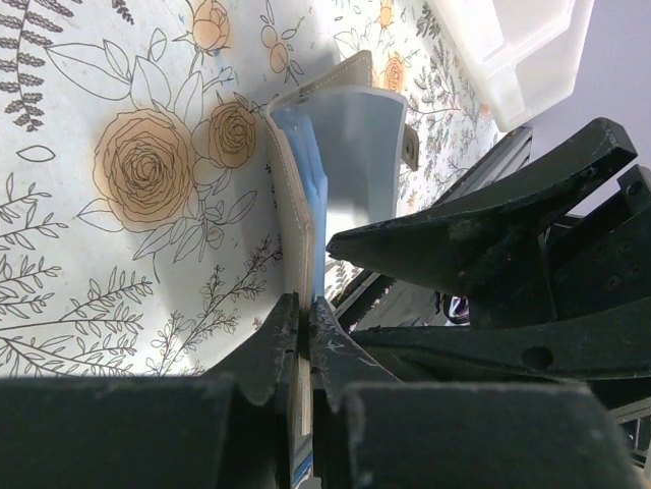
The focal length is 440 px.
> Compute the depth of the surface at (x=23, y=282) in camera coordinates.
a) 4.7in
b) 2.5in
a)
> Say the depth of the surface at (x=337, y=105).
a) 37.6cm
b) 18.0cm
b)
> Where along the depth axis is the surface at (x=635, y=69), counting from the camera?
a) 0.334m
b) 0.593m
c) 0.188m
b)
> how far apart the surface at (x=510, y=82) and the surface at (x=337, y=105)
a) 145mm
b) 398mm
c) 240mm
c)
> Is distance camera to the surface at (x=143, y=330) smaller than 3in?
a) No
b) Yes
a)
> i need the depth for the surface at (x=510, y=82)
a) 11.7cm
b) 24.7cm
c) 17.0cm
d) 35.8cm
d)
